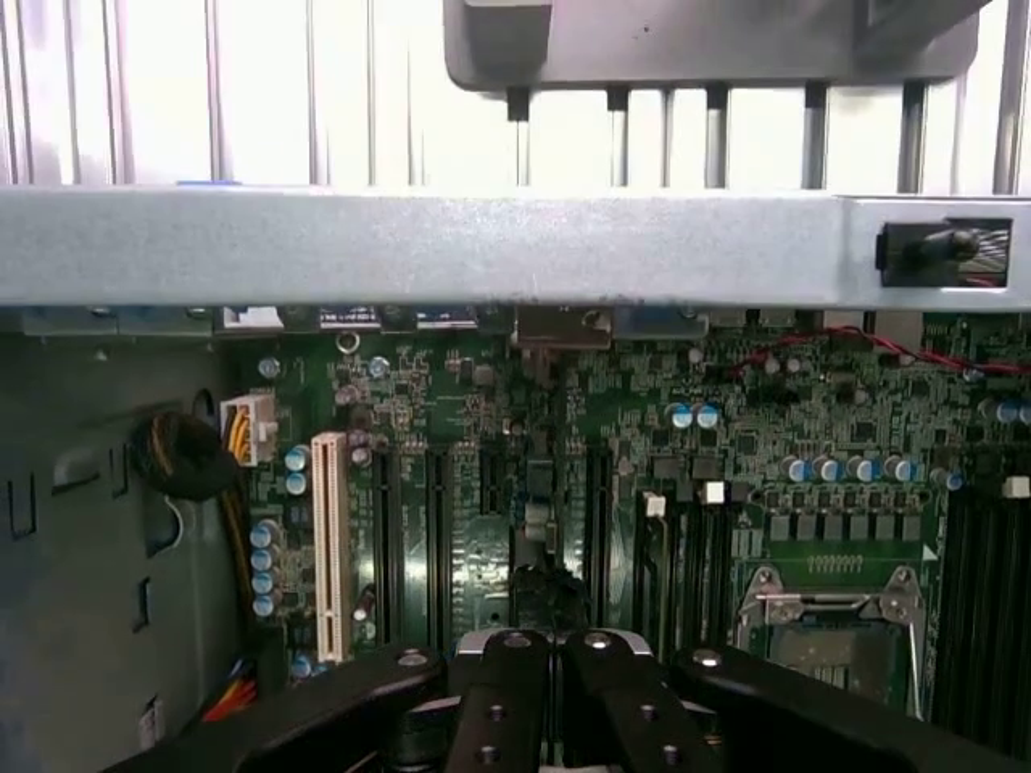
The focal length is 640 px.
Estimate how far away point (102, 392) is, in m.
0.169
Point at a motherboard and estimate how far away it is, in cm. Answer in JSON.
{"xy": [746, 479], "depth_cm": 24.6}
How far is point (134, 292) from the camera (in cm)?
8.9
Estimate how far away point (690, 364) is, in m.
0.241
